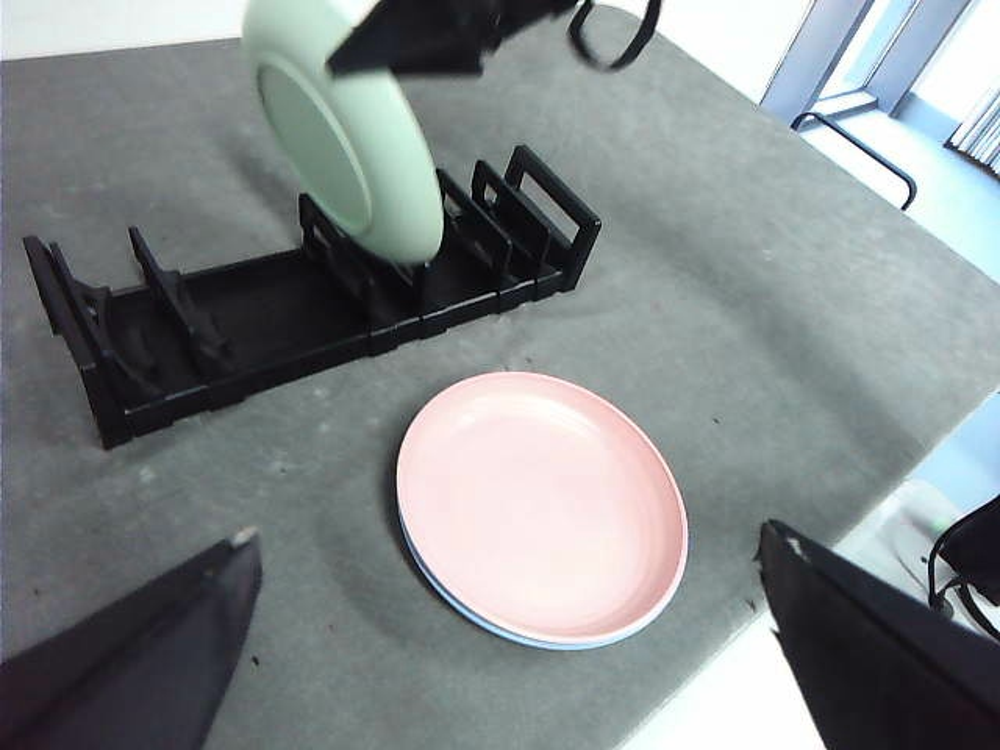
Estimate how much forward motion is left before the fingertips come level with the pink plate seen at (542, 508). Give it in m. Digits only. 0.319
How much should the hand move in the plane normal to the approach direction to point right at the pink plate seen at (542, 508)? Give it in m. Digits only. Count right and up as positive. [0.020, -0.185]
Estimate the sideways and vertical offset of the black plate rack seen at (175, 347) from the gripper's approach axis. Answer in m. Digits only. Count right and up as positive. [-0.238, -0.086]
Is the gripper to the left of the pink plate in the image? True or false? True.
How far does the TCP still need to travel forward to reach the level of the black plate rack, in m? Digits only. 0.372
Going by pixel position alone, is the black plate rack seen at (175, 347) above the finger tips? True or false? True.
